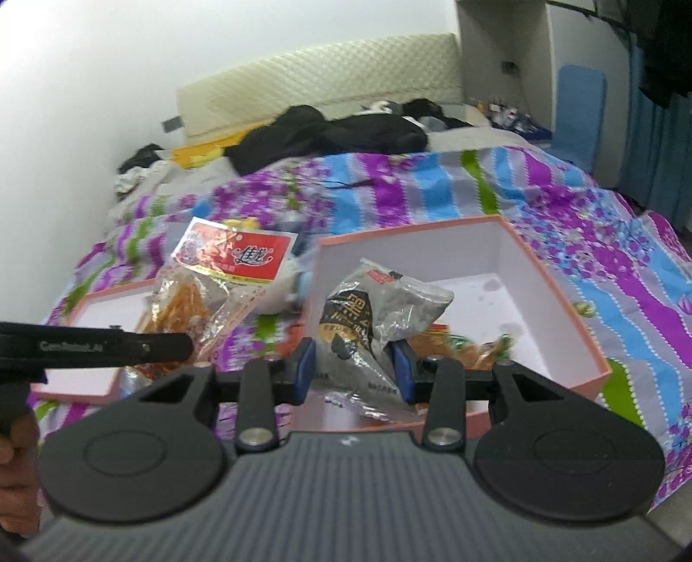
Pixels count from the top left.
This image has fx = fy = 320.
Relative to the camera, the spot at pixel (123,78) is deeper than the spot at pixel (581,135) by 1.0 ft.
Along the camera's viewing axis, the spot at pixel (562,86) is 4.2 ft out.
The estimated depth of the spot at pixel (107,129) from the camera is 5.0 ft.
